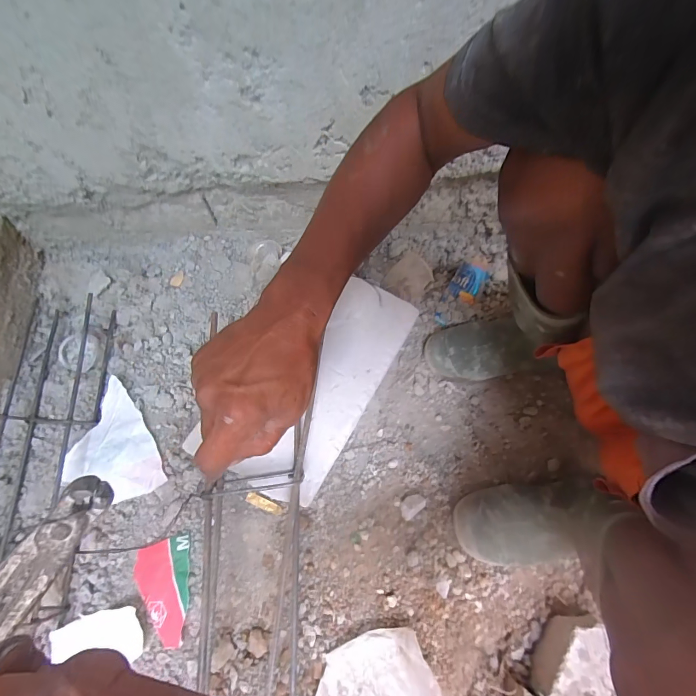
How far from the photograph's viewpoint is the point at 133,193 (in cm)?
55.3

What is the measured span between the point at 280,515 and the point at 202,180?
529 millimetres

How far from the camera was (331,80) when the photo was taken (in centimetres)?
40.9

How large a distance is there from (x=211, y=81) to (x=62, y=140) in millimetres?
221

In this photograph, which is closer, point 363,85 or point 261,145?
point 363,85

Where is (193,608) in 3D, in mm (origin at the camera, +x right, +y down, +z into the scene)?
(-216, 364, 490)

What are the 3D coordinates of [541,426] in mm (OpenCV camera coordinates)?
(317, 129, 574)

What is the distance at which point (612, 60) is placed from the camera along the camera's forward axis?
0.526 feet

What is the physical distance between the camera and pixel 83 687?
0.180 metres

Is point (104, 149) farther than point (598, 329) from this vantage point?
Yes

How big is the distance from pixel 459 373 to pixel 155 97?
0.561m

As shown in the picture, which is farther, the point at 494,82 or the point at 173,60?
the point at 173,60

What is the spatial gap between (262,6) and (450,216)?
1.373ft

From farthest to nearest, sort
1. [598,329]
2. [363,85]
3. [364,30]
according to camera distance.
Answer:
[363,85] → [364,30] → [598,329]

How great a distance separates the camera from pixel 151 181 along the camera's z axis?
0.538 metres

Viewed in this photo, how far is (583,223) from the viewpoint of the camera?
0.748ft

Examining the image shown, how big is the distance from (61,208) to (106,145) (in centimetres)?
18.4

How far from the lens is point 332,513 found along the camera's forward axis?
0.536 metres

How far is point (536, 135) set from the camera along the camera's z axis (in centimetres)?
21.9

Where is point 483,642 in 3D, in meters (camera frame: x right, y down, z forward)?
(0.190, 0.413, 0.492)

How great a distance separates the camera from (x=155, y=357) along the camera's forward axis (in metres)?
0.619

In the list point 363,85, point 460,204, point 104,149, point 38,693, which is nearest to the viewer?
point 38,693

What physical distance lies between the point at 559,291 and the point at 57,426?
748mm
